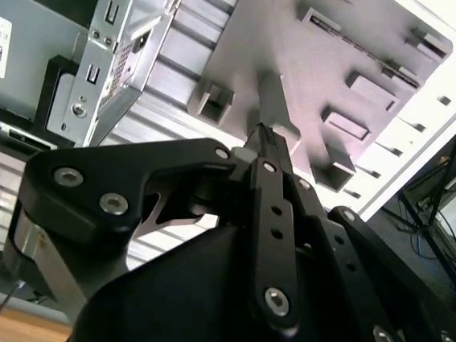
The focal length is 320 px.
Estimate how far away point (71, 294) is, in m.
0.069
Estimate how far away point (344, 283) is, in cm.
7.8
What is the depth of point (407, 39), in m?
0.324
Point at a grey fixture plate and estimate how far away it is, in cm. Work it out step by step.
Pixel: (265, 38)
Opposite edges: (229, 22), (401, 108)
Span in pixels = sqrt((401 - 229)^2 + (108 - 22)^2) = 192 px
Actual span ≈ 21.5 cm
Depth = focal length * actual span / span in pixels = 320 * 21.5 / 192 = 35.8 cm
